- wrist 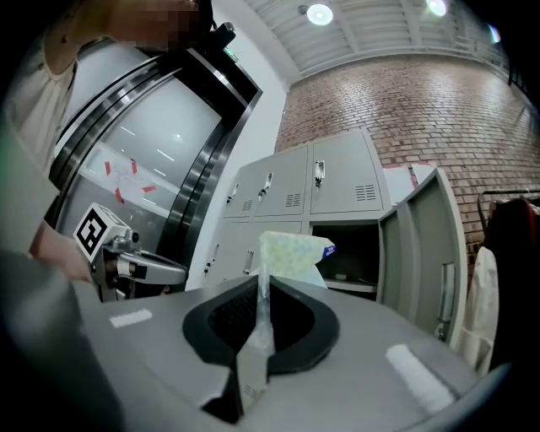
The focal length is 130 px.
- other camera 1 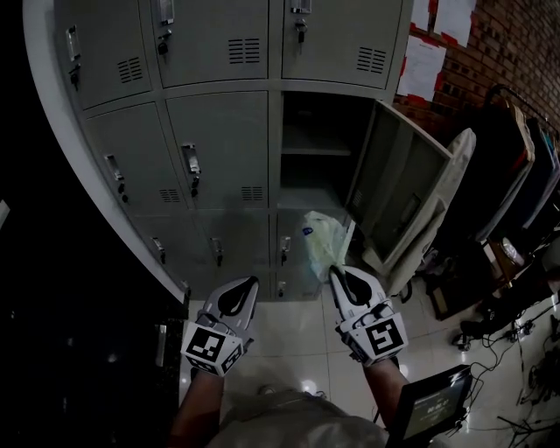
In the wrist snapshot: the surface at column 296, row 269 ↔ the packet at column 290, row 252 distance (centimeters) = 1.8
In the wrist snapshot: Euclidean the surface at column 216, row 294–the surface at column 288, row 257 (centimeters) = 7.0
